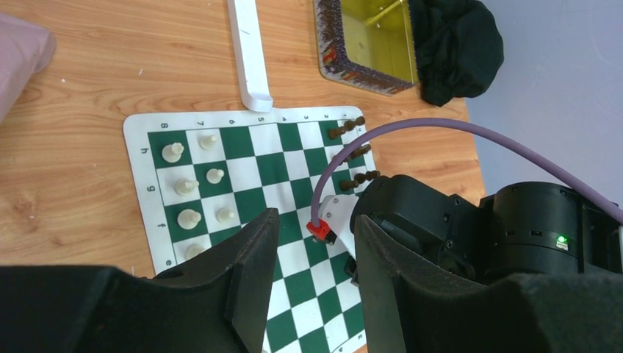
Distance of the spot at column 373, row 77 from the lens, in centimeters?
47.4 cm from the camera.

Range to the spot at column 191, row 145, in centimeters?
33.4 cm or so.

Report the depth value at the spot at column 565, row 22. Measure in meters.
0.619 m, roughly.

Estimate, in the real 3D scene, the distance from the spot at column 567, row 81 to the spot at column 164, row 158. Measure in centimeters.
Estimated: 75.1 cm.

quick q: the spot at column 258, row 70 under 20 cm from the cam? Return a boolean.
false

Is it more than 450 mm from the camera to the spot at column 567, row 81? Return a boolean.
true

